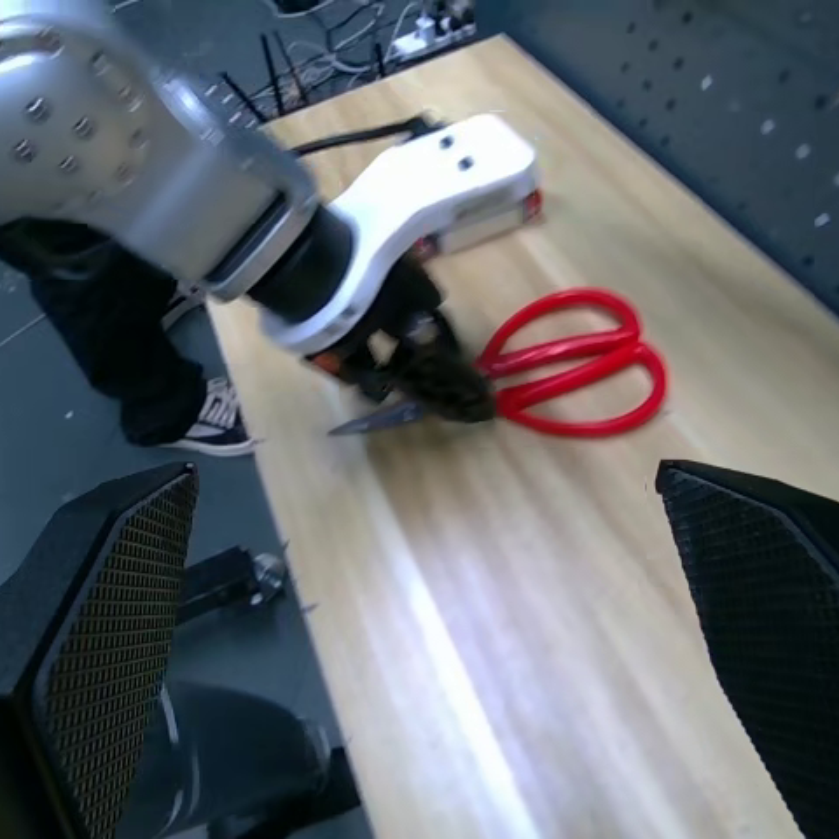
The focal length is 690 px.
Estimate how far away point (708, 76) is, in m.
0.38
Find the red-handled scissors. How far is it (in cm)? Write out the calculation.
Location: (614, 350)
Edges: (497, 402), (642, 340)
Span in the image = √((642 − 497)² + (402 − 340)²) = 158 px
Actual span ≈ 7.6 cm
Distance from the camera = focal length × actual span ÷ span in the image = 690 × 7.6 ÷ 158 = 33.2 cm
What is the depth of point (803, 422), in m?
0.30
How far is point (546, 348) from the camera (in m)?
0.34
